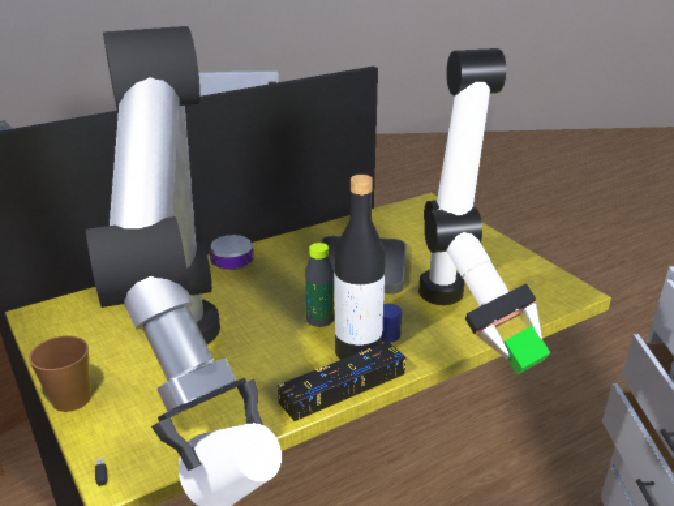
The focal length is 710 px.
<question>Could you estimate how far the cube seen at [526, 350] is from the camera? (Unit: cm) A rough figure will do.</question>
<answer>95</answer>
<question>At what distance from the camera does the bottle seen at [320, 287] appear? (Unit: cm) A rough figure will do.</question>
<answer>118</answer>
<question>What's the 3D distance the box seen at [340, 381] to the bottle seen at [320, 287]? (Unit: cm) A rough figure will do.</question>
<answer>20</answer>
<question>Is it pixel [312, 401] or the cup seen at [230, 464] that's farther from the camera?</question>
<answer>pixel [312, 401]</answer>
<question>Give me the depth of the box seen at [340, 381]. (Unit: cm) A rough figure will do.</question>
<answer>103</answer>
